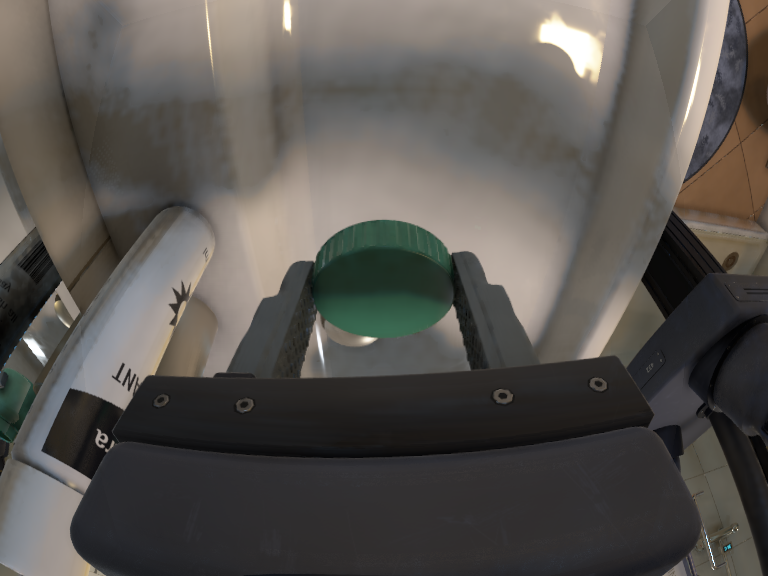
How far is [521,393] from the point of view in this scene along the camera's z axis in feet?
0.228

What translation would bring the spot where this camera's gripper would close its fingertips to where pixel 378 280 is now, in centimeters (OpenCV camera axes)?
(-0.2, 0.2, -1.9)

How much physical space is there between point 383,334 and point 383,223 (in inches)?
2.15

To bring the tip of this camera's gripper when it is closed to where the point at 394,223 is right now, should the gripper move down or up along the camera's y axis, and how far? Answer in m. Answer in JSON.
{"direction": "up", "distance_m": 0.019}

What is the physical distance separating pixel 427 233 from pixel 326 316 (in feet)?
0.180

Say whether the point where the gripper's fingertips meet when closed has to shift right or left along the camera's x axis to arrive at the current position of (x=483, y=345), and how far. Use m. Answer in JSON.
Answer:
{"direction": "right", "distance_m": 0.028}

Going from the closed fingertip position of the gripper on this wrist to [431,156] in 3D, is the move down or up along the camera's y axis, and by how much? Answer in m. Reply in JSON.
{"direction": "up", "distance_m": 0.101}

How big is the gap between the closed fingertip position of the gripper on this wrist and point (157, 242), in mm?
154

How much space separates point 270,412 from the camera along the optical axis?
0.229 ft

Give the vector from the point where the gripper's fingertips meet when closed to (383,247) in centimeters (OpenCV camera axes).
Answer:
(0.0, -0.9, -3.2)

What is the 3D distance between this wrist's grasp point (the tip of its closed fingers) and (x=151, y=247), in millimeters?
154

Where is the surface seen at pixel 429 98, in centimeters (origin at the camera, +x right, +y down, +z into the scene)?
(3.4, -14.2, 26.6)

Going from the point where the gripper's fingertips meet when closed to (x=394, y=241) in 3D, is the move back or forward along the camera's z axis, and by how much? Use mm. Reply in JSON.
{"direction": "back", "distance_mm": 31}

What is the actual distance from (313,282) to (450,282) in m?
0.052

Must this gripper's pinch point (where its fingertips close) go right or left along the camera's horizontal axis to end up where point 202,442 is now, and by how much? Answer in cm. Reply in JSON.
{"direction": "left", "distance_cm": 3.4}

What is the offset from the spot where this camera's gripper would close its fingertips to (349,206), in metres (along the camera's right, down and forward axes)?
(-0.030, -0.065, 0.164)

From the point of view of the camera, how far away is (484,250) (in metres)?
0.359

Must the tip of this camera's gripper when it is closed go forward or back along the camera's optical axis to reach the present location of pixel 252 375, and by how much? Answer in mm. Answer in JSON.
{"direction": "back", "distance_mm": 70}

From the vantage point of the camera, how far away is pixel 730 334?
0.354 metres

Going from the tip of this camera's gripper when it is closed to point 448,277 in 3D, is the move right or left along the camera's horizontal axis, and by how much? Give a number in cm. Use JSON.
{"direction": "right", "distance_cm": 2.4}
